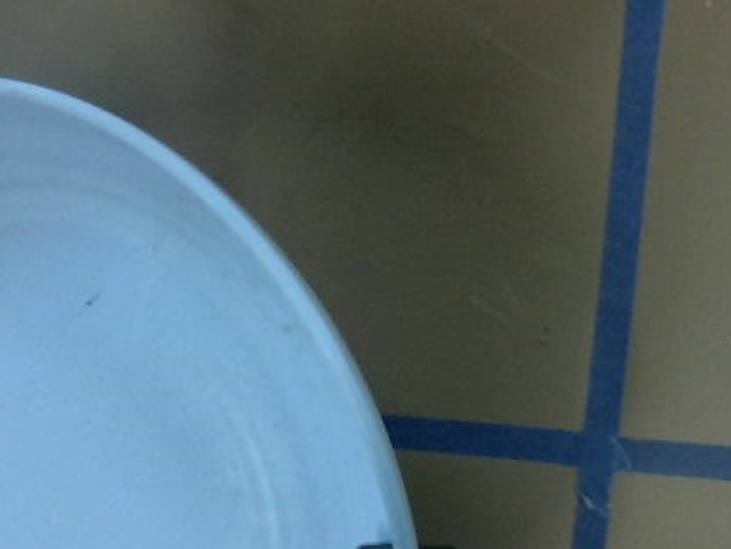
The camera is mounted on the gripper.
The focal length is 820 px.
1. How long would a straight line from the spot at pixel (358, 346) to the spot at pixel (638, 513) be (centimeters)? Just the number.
9.2
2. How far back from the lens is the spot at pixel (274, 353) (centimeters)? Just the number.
18.0
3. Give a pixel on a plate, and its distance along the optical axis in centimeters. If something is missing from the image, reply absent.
(46, 444), 20.5 cm
